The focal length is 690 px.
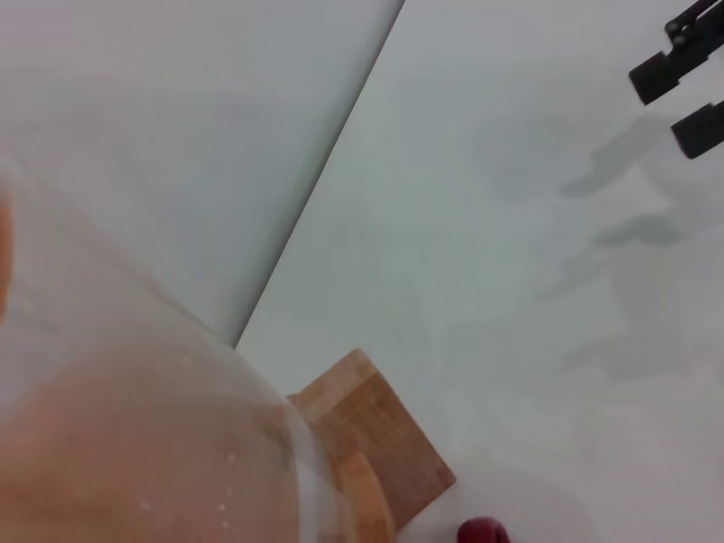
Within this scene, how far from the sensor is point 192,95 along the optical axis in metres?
0.385

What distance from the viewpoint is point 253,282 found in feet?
1.490

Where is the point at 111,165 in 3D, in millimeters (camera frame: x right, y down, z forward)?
(-120, -55, 344)

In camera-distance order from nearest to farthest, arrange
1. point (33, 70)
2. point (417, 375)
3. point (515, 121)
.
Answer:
1. point (33, 70)
2. point (417, 375)
3. point (515, 121)

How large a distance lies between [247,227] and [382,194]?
9.3 centimetres

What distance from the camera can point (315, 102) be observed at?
0.485 meters

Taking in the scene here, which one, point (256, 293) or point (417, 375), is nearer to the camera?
point (417, 375)

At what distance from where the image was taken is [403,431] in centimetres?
27.6

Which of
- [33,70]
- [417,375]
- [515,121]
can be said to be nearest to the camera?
[33,70]

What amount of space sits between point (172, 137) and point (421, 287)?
0.165 meters

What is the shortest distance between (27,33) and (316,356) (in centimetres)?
22.3

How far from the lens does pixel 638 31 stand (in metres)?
0.461

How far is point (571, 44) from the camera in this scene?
18.67 inches

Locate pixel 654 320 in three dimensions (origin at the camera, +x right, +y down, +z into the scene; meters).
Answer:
(0.153, 0.023, 0.355)

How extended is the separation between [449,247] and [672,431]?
0.524 ft

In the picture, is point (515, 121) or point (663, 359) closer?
point (663, 359)

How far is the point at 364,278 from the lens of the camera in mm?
429

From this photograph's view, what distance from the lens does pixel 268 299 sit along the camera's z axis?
446 mm

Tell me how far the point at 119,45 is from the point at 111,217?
8.4 cm

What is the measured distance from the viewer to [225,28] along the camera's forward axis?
15.72 inches

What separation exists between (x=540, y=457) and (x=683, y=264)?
5.08 inches

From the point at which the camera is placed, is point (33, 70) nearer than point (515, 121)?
Yes

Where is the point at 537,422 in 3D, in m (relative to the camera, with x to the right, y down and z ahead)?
(0.092, 0.074, 0.348)
